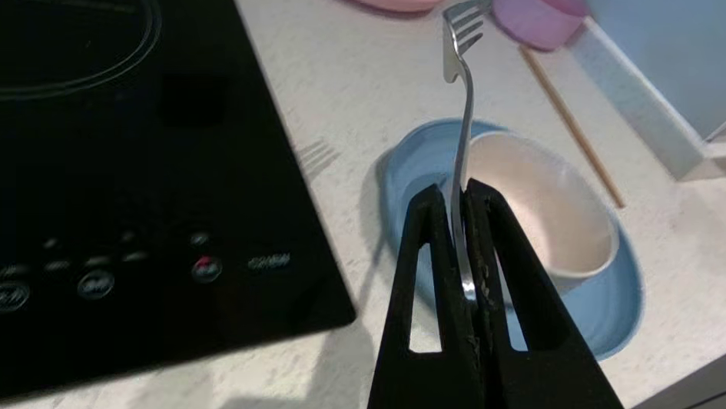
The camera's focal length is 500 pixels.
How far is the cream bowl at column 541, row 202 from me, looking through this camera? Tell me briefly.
Around 341 mm.
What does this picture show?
It shows a black gripper holding a fork over a kitchen counter, with a blue plate, a white bowl or cup and a black cooktop nearby.
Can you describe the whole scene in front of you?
My black gripper is holding a metal fork upright above a pale speckled countertop. Beneath it a white bowl or cup sits tilted on a blue plate, with a black glass cooktop to the left. A thin wooden stick and some pink and purple items are further back.
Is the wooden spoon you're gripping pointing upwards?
It's a metal fork that I'm gripping, not a wooden spoon, and its tines point upwards.
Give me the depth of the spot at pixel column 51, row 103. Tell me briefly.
Its depth is about 276 mm.
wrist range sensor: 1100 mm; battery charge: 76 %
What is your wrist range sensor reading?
1100 mm
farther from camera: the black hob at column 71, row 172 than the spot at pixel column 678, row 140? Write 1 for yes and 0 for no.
0
